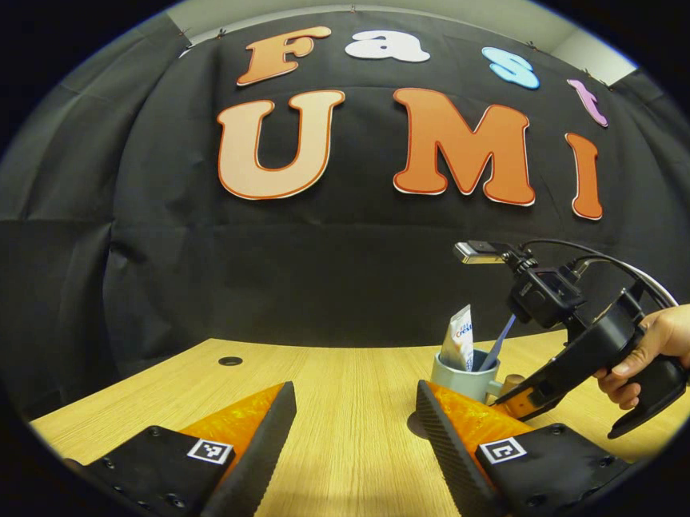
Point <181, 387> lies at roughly 14 in from the camera.
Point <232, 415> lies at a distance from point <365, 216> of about 19 in.
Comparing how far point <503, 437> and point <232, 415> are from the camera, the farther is point <232, 415>.
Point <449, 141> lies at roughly 20 in from the camera.
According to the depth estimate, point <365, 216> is 21 in from the camera.
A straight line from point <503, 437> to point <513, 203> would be 24 in long.
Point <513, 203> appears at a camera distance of 20 in.
